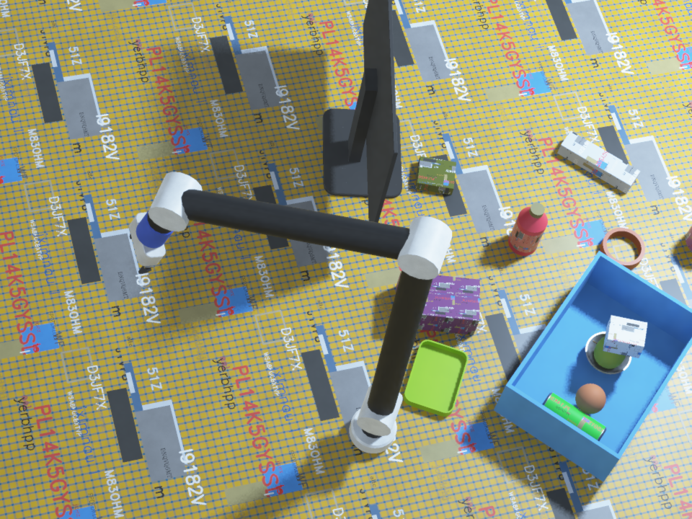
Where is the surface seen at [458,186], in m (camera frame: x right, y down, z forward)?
(0.244, -0.158, 3.646)

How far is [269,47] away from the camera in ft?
12.34

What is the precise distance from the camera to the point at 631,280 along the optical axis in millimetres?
3465

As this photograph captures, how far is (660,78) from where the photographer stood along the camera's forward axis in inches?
151.79

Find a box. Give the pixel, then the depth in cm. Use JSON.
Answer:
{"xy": [598, 162], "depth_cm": 367.9}

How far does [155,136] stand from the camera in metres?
3.61

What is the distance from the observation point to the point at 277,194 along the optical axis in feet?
11.74

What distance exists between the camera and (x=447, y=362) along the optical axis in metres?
3.43

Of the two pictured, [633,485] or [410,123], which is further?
[410,123]

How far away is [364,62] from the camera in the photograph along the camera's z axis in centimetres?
364.7

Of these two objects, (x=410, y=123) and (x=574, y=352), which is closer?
(x=574, y=352)

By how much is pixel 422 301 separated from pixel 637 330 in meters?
0.73

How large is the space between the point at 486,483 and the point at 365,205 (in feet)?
2.18

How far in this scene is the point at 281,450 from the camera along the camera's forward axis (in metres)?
3.30

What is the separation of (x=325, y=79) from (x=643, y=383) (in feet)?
3.17

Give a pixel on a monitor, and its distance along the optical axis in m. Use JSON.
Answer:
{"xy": [369, 126], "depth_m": 3.515}

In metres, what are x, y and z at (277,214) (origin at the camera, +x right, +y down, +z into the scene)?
(-0.113, -0.074, 2.771)

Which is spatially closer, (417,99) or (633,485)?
(633,485)

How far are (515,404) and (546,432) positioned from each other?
0.284 ft
